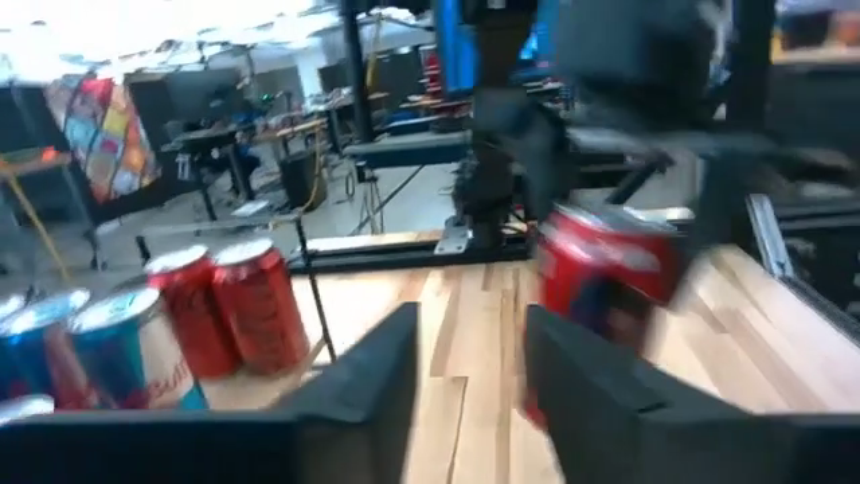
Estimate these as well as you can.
The red can near <255, 295>, left of the hand or right of it? Reply in plain English.
The red can near <255, 295>? left.
how far up or down should you move the gripper, in its own frame, to line up on the blue-tabbed can near <34, 338>? Reply in plain English.
3.8 inches down in the wrist view.
Horizontal alignment with the blue-tabbed can near <34, 338> requires moving which way, left or right? Reply in plain English.
Left!
